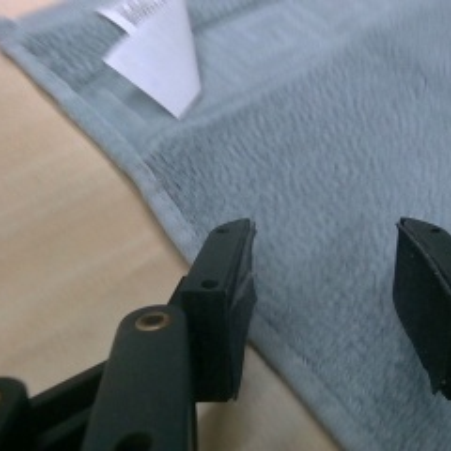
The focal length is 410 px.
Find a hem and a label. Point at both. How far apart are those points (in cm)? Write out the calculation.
Hem: at (158, 202), depth ~ 13.3 cm
Label: at (155, 47), depth ~ 16.8 cm
Offset in the image plane ~ 6.7 cm
Depth offset = 16.8 - 13.3 = 3.5 cm
Straight-line distance = sqrt(offset in the image plane**2 + depth offset**2) = sqrt(6.7**2 + 3.5**2) = 7.6 cm
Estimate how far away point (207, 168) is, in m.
0.14
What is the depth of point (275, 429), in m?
0.10
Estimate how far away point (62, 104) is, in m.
0.15
